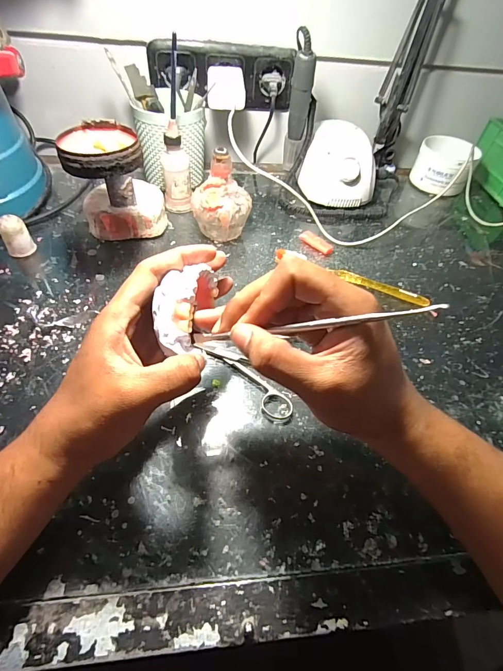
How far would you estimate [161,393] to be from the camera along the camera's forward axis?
196mm

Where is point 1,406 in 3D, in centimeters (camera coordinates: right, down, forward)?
(-21.4, 6.1, 29.9)

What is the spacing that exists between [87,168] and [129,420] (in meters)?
0.233

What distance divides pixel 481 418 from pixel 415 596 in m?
0.169

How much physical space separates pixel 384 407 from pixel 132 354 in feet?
0.499

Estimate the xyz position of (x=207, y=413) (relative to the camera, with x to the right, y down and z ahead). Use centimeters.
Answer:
(-3.8, 6.9, 30.8)

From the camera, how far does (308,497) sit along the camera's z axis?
0.274 meters

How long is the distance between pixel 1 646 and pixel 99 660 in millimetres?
58

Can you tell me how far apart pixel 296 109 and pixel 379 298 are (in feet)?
0.951

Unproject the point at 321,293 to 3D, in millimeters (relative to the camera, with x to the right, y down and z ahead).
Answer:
(37, -23, 187)

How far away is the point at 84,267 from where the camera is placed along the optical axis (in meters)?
0.413

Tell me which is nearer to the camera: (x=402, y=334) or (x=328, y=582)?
(x=328, y=582)

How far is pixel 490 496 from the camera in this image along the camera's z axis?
197mm

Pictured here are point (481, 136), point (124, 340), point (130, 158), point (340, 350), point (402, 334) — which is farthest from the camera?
point (481, 136)

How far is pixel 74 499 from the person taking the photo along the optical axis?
25.7 centimetres

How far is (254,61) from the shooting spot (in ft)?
1.680

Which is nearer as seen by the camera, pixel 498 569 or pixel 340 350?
pixel 340 350

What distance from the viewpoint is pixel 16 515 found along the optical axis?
7.64 inches

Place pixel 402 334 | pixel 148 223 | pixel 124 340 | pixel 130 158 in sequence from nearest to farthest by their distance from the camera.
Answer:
1. pixel 124 340
2. pixel 130 158
3. pixel 402 334
4. pixel 148 223

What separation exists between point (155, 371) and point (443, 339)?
331mm

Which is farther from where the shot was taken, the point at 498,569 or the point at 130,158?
the point at 130,158

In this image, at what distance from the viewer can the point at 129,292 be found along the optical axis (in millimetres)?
221

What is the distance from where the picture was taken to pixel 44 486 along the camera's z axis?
0.658ft
